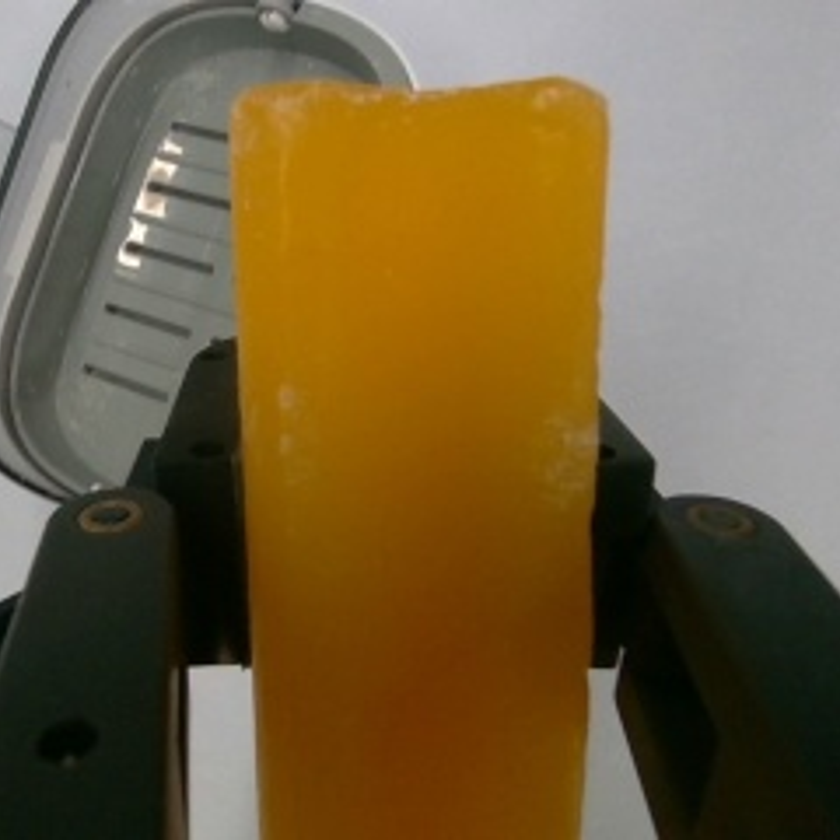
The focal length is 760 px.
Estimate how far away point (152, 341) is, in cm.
18.9
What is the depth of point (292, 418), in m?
0.07
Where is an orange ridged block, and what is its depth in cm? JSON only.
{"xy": [421, 197], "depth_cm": 6.9}
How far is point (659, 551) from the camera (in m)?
0.07
